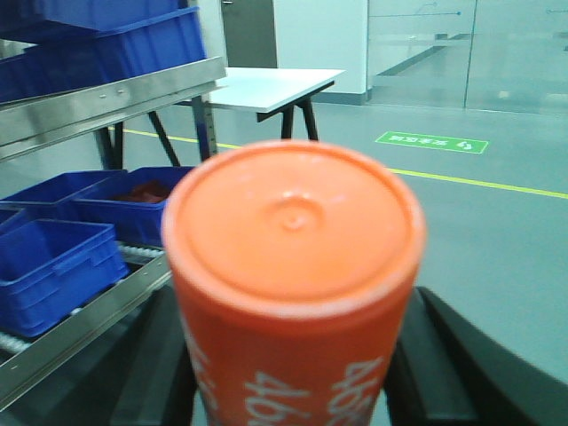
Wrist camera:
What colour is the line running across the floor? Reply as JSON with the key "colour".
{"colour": "yellow"}
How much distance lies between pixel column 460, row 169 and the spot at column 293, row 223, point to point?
approx. 3.55m
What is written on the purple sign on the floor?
The floor sign is green, not purple.
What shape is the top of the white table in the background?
A flat rectangle
